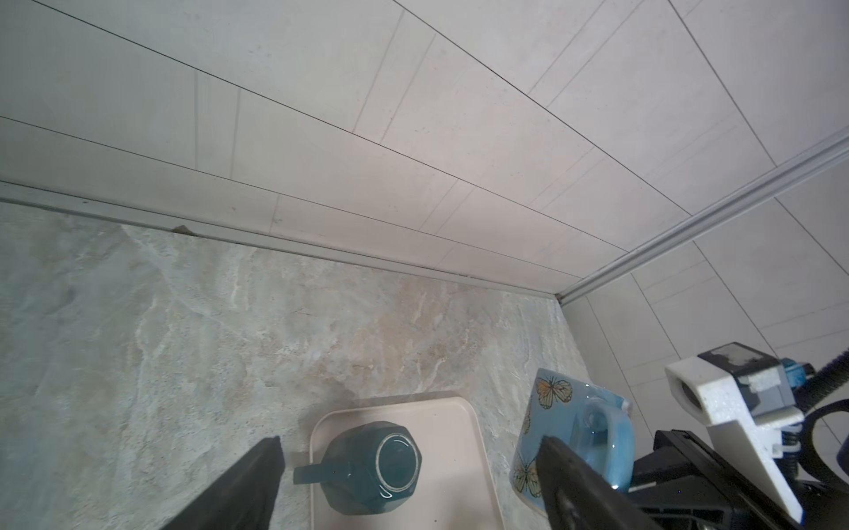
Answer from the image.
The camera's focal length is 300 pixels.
- how far ahead along the gripper direction is the blue butterfly mug at (551, 413)
[cm] Reply in plain English.
- About 13.1 cm along the axis.
- For the blue butterfly mug at (551, 413), what's the left/right correction for the gripper (cm)? Reply in plain English.
- 13.3 cm right or so.
